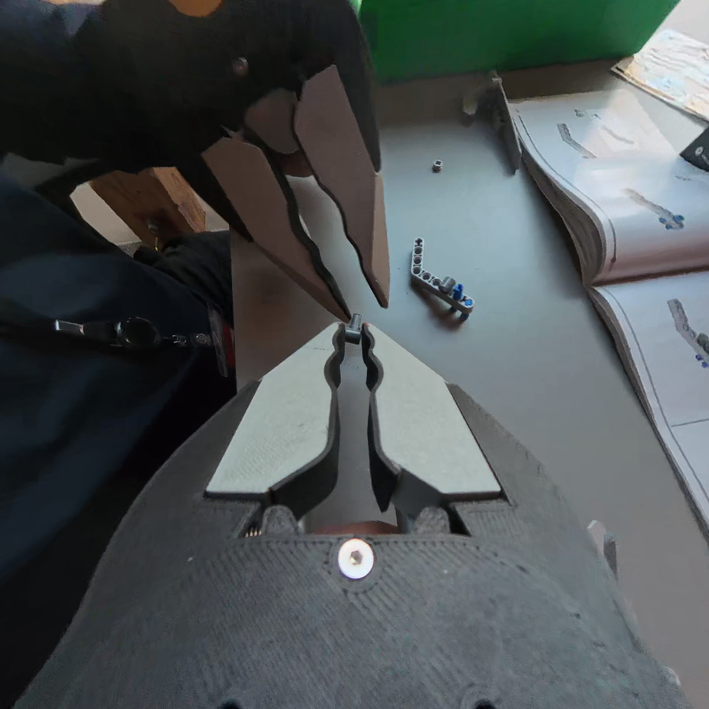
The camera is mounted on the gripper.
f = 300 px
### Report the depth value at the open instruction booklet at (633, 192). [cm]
roughly 20.5 centimeters

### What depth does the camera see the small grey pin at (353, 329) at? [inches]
roughly 5.7 inches

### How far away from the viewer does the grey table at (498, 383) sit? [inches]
roughly 7.1 inches

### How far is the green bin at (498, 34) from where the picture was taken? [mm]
roughly 252 millimeters

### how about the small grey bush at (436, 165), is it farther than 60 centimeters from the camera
no

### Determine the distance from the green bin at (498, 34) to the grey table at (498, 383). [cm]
roughly 29.9 centimeters

